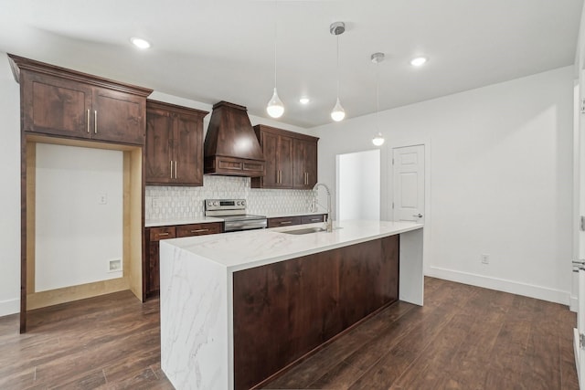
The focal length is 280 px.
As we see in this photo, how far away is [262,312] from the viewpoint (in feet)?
5.97

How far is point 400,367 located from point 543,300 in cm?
249

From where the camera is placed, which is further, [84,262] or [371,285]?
[84,262]

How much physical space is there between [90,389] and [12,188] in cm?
237

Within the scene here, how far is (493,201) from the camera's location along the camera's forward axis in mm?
3650

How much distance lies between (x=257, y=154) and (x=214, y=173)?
804 mm

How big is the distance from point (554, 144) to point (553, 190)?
523 mm

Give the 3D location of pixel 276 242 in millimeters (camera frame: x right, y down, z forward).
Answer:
(-116, 345, 2033)

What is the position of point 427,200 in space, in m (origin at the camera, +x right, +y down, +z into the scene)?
(2.04, 0.08, 4.25)

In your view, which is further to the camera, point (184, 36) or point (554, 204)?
point (554, 204)

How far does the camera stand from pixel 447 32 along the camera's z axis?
2.46 metres

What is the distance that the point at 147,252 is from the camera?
3314 mm

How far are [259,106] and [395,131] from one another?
2.28 m

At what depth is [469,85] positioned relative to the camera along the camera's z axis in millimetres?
3662

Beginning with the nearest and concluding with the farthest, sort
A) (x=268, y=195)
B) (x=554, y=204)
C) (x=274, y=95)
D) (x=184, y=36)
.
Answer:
(x=274, y=95) < (x=184, y=36) < (x=554, y=204) < (x=268, y=195)

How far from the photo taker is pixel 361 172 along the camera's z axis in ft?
22.3

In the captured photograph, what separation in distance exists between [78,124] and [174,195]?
152 centimetres

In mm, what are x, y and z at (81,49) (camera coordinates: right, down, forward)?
(-2058, -1420, 2734)

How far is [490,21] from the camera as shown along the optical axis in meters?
2.31

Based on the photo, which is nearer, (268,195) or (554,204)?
(554,204)

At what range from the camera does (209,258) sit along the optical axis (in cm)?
152

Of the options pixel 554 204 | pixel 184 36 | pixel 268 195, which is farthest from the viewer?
pixel 268 195

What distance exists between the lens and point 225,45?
2676 millimetres
